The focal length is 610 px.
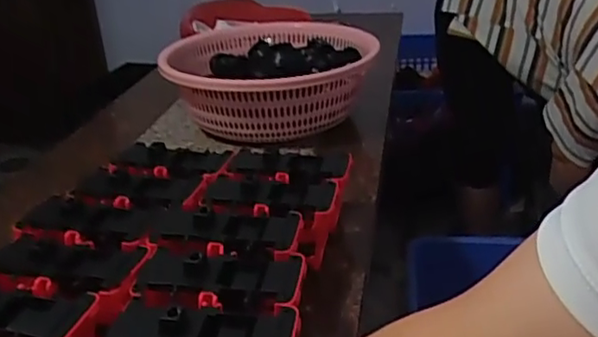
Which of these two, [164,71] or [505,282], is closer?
[505,282]

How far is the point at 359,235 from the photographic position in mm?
804

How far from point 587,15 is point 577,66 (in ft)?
0.346

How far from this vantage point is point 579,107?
128.1 cm

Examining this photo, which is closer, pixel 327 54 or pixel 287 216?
pixel 287 216

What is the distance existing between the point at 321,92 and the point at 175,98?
0.379 meters

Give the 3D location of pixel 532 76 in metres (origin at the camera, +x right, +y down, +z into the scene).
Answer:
(0.544, -0.214, 1.428)

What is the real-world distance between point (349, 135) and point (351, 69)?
15.8cm

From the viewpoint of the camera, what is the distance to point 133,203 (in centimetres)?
71.1

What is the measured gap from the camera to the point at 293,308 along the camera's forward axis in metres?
0.522

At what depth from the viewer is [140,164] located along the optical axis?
0.800m

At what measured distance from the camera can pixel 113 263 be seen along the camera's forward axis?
23.72 inches

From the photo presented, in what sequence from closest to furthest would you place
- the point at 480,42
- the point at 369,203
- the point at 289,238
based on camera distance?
the point at 289,238, the point at 369,203, the point at 480,42

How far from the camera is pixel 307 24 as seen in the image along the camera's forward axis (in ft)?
3.998

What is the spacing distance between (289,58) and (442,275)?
523mm

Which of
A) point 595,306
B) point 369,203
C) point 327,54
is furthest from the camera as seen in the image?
point 327,54

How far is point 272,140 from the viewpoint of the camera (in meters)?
1.032

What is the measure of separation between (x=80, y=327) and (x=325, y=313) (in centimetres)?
26.0

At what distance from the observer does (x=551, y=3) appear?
131.0 centimetres

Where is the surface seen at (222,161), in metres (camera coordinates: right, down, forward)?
(-0.100, -0.010, 0.802)

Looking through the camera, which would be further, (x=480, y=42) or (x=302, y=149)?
(x=480, y=42)

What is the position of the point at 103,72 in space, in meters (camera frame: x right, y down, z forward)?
(-0.746, -0.367, 2.336)

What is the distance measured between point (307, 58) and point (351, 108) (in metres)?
0.122
